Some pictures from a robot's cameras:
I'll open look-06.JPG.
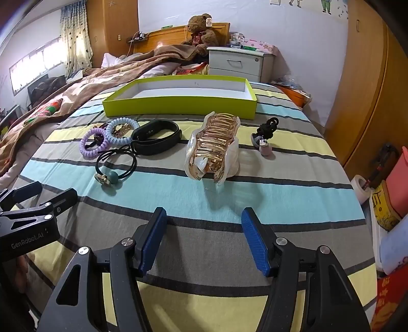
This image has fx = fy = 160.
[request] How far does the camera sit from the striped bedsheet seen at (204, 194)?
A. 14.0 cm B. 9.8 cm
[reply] A
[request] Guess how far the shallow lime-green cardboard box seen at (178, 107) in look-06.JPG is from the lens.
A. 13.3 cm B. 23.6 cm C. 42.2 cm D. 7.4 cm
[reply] B
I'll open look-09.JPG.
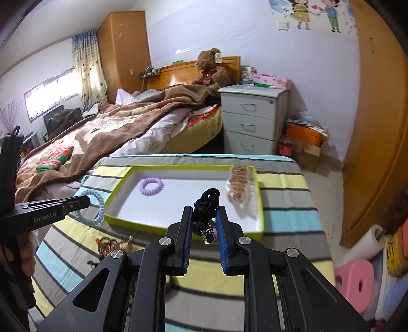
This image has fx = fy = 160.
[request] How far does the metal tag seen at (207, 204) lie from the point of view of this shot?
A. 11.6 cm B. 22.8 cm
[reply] A
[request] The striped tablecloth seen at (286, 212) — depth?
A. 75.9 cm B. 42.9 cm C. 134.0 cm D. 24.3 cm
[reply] D
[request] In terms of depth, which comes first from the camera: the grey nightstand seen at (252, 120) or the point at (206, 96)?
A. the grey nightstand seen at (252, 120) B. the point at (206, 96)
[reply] A
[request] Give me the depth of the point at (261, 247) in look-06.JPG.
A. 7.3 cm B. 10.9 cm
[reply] A
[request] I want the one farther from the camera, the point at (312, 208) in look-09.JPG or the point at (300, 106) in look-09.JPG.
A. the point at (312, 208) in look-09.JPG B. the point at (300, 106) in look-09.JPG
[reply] B
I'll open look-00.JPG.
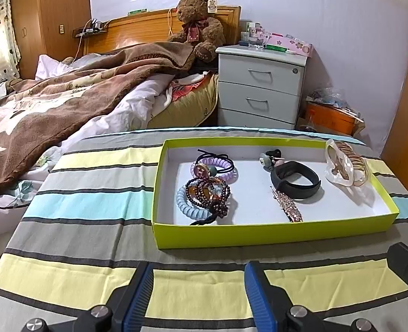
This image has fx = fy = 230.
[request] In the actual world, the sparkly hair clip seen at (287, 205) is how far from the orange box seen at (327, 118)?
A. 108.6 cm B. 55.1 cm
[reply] A
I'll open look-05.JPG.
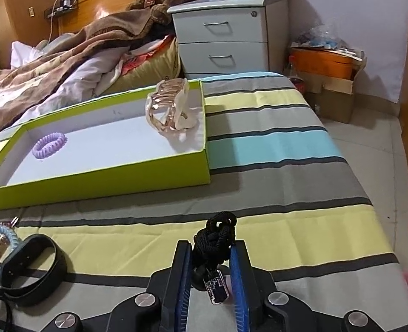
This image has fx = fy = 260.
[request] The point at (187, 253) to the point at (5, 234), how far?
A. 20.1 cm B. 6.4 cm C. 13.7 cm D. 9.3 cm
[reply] A
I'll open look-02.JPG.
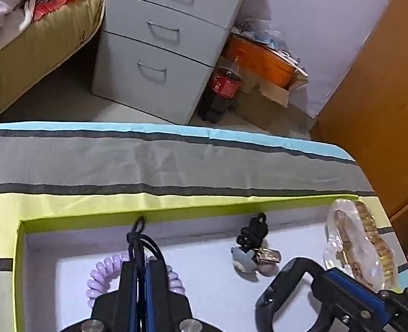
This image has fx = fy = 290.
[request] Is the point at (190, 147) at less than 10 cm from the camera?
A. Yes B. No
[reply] B
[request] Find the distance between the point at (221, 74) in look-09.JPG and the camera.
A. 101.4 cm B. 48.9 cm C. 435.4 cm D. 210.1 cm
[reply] A
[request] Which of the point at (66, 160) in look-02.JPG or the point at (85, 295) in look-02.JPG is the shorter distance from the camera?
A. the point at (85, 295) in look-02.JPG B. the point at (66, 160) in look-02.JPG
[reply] A
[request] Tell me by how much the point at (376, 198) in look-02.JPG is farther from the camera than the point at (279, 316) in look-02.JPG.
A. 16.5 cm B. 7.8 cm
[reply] A
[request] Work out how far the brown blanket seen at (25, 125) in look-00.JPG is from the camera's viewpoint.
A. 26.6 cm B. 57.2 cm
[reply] B
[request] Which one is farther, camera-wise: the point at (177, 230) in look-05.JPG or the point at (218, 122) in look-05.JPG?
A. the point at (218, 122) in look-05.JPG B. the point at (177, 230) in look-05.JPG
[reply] A
